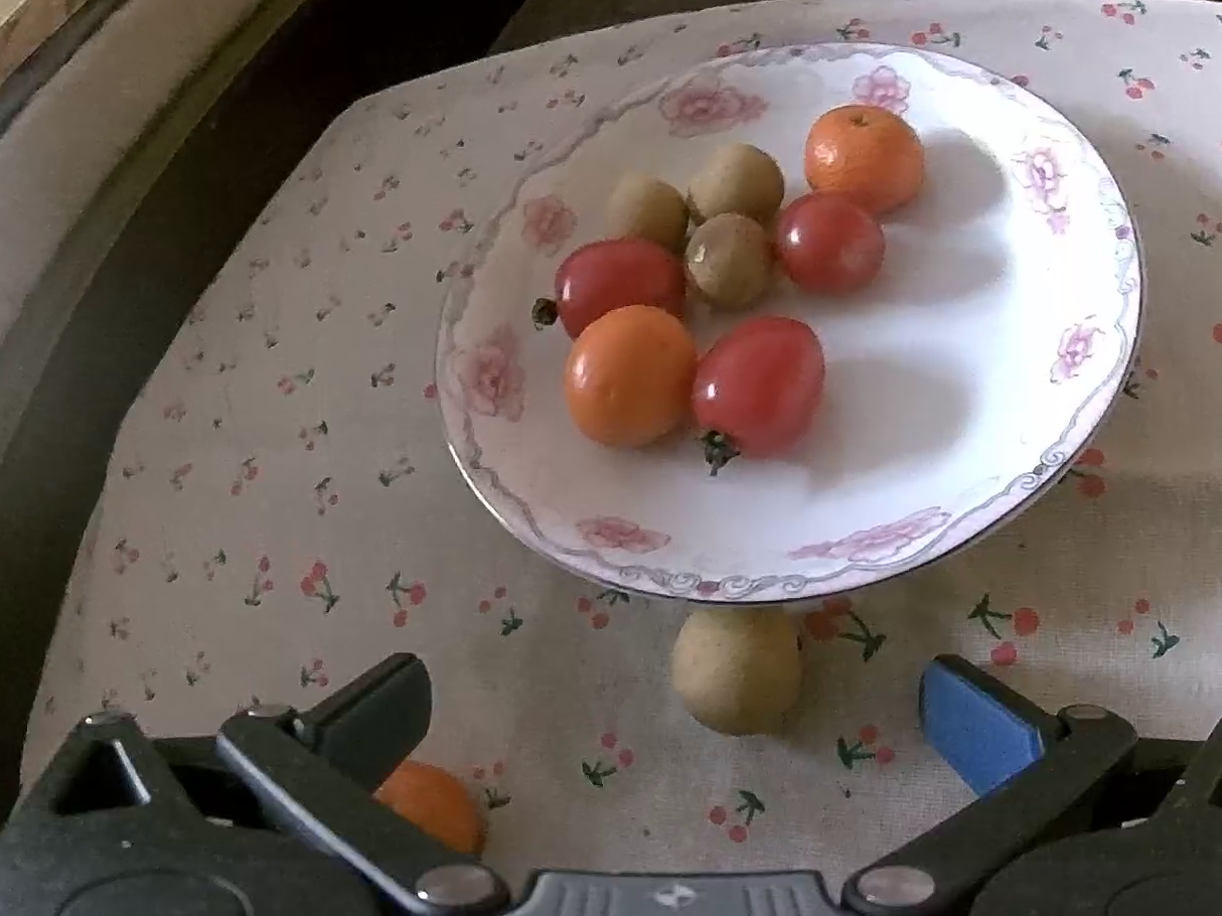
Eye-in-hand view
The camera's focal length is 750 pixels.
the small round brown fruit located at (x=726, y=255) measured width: 2.3 cm.
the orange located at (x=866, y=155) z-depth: 18.4 cm.
